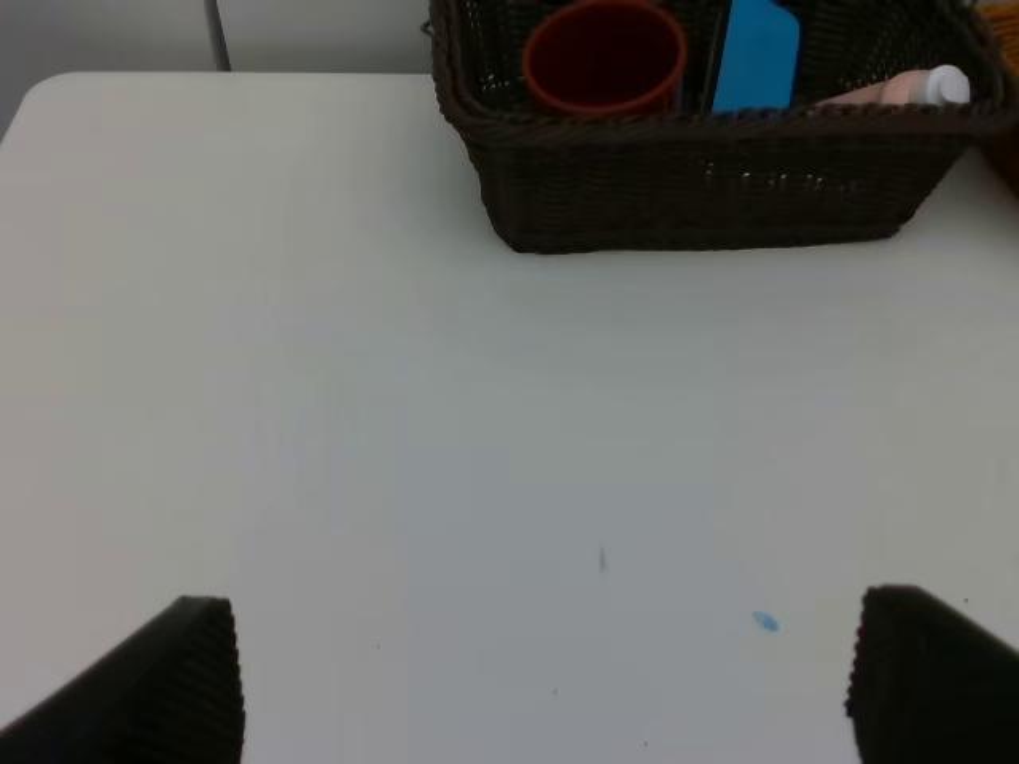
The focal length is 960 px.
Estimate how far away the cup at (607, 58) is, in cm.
48.9
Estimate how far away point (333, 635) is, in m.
0.40
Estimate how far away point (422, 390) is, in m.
0.48
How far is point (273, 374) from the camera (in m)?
0.49
